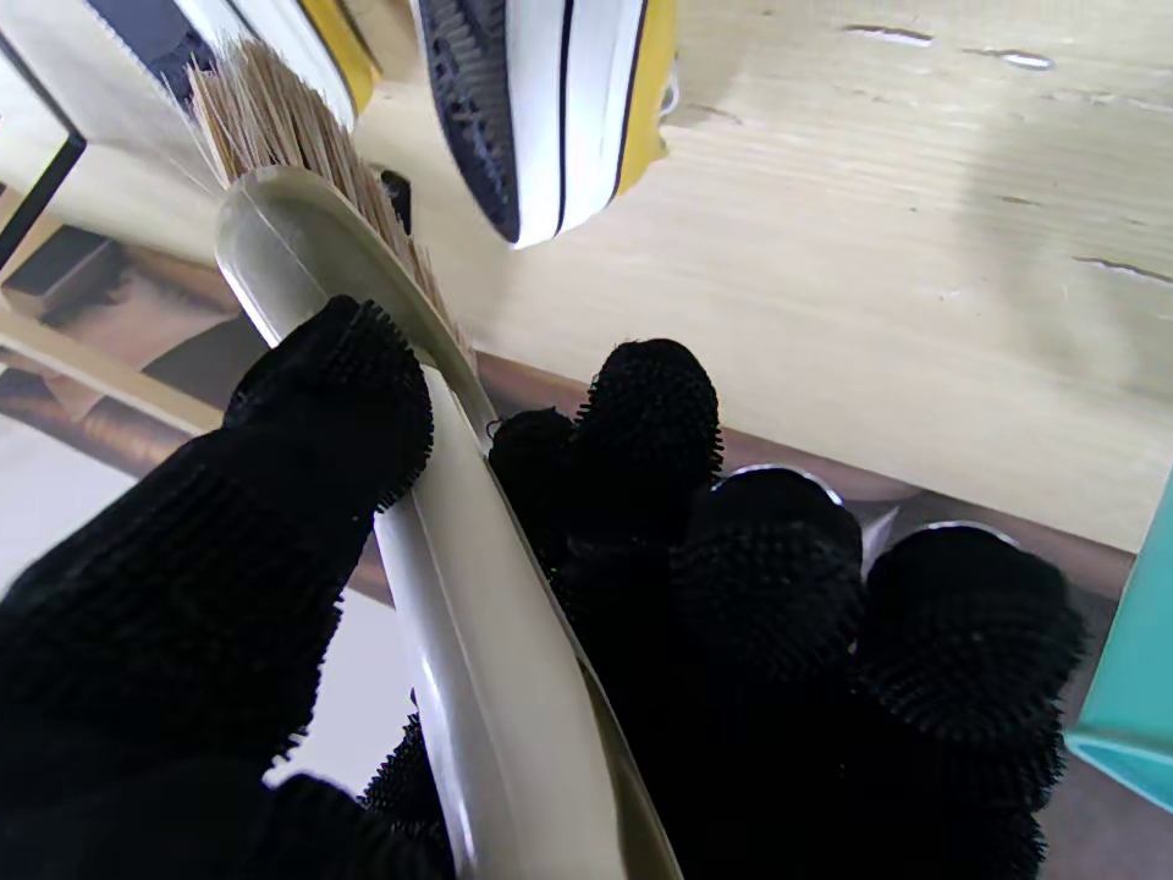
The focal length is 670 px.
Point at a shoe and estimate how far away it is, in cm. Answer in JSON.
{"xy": [549, 69], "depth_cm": 14.5}
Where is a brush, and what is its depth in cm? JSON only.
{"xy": [549, 814], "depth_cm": 7.4}
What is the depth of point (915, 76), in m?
0.179
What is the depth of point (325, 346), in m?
0.084
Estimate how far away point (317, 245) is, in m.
0.124
